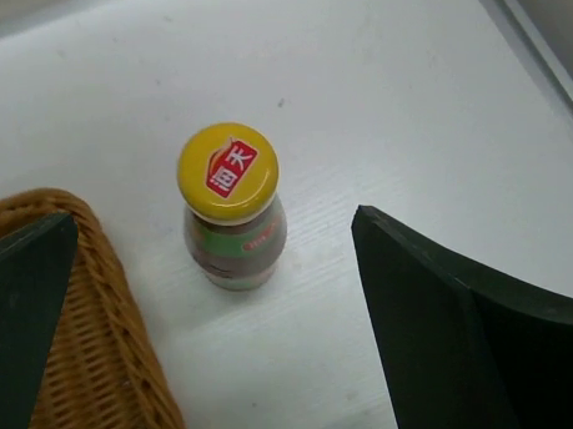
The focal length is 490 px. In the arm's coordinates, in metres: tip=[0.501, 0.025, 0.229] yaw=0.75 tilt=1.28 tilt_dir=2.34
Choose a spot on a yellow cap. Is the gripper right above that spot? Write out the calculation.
Yellow cap: pixel (229, 171)
Spot straight below the gripper: (220, 241)
Gap right in the picture ≈ 0.005 m
Gap up in the picture ≈ 0.017 m
Picture right, in the arm's axes = (cos(yaw), sin(yaw)) = (cos(0.75), sin(0.75)) = (0.732, 0.682)
Picture up, in the arm's axes = (-sin(yaw), cos(yaw)) = (-0.682, 0.732)
Move = gap right × picture right + gap up × picture up = 0.005 × (0.732, 0.682) + 0.017 × (-0.682, 0.732) = (-0.008, 0.016) m
Goal = tip + move = (0.501, 0.025) + (-0.008, 0.016) = (0.493, 0.041) m
Distance to move = √((-0.008)² + 0.016²) = 0.018 m
Lined up (within 0.02 m)? 0.018 < 0.02, so yes
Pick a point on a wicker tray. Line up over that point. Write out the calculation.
Wicker tray: pixel (104, 399)
Spot straight below the gripper: (220, 241)
Gap right in the picture ≈ -0.086 m
Gap up in the picture ≈ -0.058 m
Picture right, in the arm's axes = (cos(yaw), sin(yaw)) = (cos(0.75), sin(0.75)) = (0.732, 0.682)
Picture up, in the arm's axes = (-sin(yaw), cos(yaw)) = (-0.682, 0.732)
Move = gap right × picture right + gap up × picture up = -0.086 × (0.732, 0.682) + (-0.058) × (-0.682, 0.732) = (-0.023, -0.101) m
Goal = tip + move = (0.501, 0.025) + (-0.023, -0.101) = (0.478, -0.076) m
Distance to move = √((-0.023)² + (-0.101)²) = 0.104 m
Lined up already (within 0.02 m)? 0.104 ≥ 0.02, so no
